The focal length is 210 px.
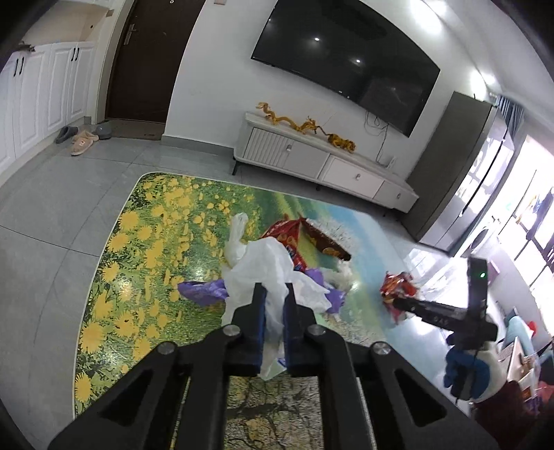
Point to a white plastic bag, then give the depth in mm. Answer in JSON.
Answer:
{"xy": [263, 263], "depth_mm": 127}

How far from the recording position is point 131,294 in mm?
185

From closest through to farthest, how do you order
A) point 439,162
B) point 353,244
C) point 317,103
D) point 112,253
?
point 112,253 → point 353,244 → point 317,103 → point 439,162

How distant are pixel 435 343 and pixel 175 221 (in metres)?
0.506

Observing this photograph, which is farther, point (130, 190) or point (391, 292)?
point (130, 190)

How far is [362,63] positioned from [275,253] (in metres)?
1.783

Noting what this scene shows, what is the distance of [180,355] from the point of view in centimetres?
6.6

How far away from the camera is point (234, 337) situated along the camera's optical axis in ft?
0.236

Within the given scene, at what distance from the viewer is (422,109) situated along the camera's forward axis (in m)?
1.388

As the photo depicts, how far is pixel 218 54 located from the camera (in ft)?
3.463

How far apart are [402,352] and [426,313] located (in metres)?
0.090

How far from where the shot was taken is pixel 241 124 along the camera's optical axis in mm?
1459

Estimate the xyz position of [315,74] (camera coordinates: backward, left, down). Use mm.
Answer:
(-1201, -300, -1145)

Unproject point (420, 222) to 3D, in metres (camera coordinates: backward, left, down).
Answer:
(-1.810, -1.500, -0.108)

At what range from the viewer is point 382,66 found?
114.0cm

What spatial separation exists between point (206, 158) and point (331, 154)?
939 mm

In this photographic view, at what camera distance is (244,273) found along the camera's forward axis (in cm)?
12.7

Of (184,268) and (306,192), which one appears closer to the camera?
(184,268)
